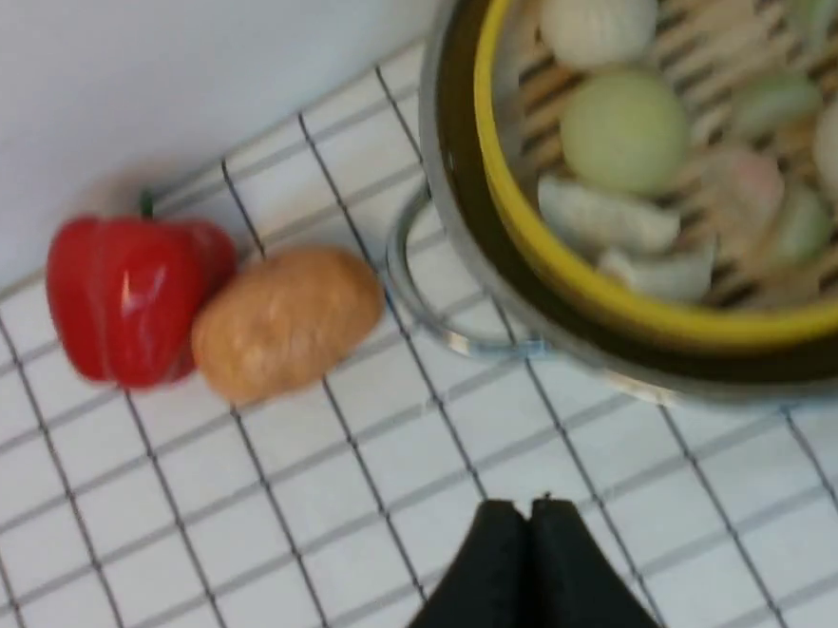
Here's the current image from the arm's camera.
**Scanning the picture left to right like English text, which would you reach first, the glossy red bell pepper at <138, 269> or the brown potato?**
The glossy red bell pepper.

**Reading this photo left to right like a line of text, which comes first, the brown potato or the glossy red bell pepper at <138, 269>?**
The glossy red bell pepper.

